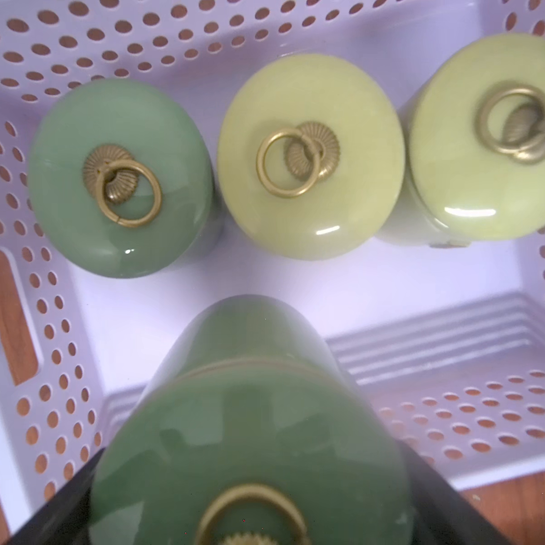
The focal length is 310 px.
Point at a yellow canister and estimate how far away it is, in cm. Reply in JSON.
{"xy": [502, 126], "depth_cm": 12.4}
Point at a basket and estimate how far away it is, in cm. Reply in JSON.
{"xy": [517, 353], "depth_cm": 22.1}
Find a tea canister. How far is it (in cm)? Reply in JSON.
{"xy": [311, 139], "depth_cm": 12.0}
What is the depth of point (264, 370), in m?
0.07
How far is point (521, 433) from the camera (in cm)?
15.9
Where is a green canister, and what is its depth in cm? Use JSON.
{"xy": [250, 453], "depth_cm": 6.5}
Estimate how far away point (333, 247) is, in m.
0.13
